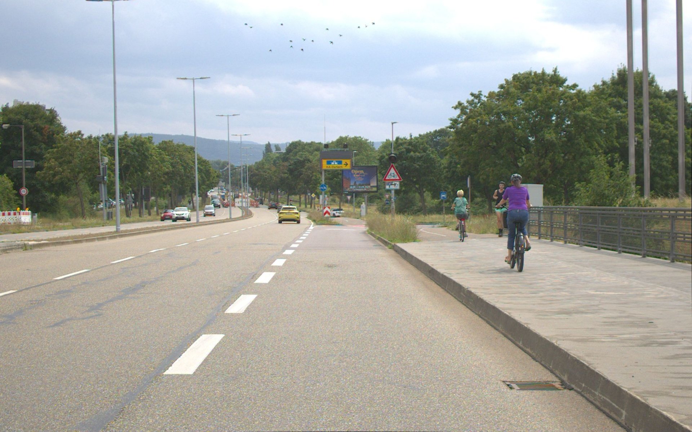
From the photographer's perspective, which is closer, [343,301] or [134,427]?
[134,427]

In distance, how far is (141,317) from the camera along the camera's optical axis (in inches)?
614

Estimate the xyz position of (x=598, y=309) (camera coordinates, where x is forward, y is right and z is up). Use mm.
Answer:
(14675, 3033, -1156)

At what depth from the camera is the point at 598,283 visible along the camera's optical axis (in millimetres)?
18650

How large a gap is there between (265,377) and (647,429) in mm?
3816

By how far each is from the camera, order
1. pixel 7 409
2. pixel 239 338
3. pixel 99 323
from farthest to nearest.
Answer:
1. pixel 99 323
2. pixel 239 338
3. pixel 7 409

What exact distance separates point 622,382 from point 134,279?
14.5 meters

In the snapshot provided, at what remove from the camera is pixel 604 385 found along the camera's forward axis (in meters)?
9.30

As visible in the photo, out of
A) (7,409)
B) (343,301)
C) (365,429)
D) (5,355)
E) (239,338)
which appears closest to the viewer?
(365,429)

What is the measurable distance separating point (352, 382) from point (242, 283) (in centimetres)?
1133

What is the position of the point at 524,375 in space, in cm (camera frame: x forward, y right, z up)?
(1094, 160, -144)

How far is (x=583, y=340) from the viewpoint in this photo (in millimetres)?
11674

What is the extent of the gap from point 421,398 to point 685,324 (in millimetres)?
4348

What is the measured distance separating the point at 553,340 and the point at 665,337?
1.08 metres

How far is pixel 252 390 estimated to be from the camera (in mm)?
9909

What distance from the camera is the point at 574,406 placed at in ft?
30.8

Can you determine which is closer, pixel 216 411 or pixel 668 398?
pixel 668 398

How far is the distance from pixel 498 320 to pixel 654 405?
7.16 m

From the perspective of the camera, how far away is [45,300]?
1780 cm

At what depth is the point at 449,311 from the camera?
55.4 feet

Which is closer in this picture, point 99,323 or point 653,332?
point 653,332

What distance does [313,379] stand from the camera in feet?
34.7

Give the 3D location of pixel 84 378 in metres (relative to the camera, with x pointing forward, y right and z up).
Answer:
(10.48, -2.20, -1.41)
